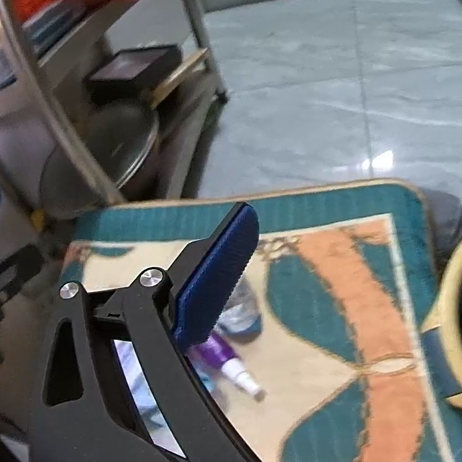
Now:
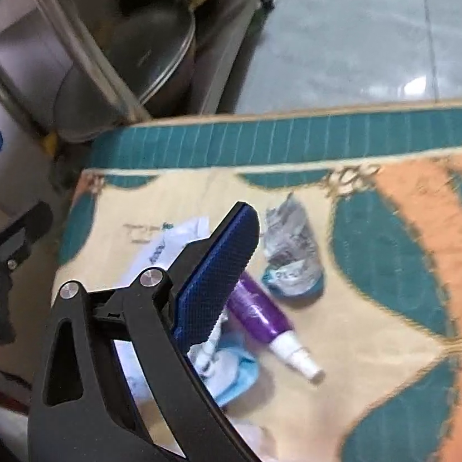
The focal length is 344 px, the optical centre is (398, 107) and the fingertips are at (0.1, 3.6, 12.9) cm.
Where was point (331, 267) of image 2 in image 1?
[266, 312]
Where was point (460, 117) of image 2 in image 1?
[363, 194]
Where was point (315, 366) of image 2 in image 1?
[256, 385]
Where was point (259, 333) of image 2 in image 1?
[213, 360]
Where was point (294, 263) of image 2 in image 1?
[235, 306]
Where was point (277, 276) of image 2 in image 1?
[224, 317]
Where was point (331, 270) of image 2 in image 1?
[266, 314]
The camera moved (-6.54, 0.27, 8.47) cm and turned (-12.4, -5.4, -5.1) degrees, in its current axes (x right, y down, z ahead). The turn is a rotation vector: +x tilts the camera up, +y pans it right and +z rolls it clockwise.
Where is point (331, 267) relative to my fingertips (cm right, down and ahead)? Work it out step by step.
In image 1: (266, 312)
Lens distortion: too large to triangulate
Depth ≈ 24.6 cm
Right of the camera ≈ -5.3 cm
Down from the camera ≈ 12.5 cm
Offset = (right, down, depth) - fingertips = (-5.3, 12.5, 24.6) - (0.1, 3.6, 12.9) = (-5.4, 8.9, 11.7) cm
Would closing now pinch that exact spot? no
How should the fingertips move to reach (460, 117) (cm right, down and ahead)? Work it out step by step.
In image 1: (363, 194)
Lens distortion: small
With the camera's turn undone = (363, 194) rotated by (12.4, 5.4, 5.1) degrees = (392, 116)
Disparity in x = 392 - 460 = -68 px
Pixels from centre = 392 - 398 = -6 px
Depth = (focal length × move right - pixels from centre × move ahead) / disparity = (344 × (-6.54) - (-6) × 8.47) / (-68) = (-2249.76 - (-50.82)) / (-68) = -2198.94 / (-68) = 32.3 cm
Right of the camera = (x - centre x) × depth / focal length = (460 - 398) × 32.3 / 344 = 5.8 cm
Down from the camera = (y - centre y) × depth / focal length = (117 - 107) × 32.3 / 344 = 0.9 cm
Offset = (right, down, depth) - fingertips = (5.8, 0.9, 32.3) - (0.1, 3.6, 12.9) = (5.7, -2.7, 19.4) cm
Would closing now pinch that exact spot? no
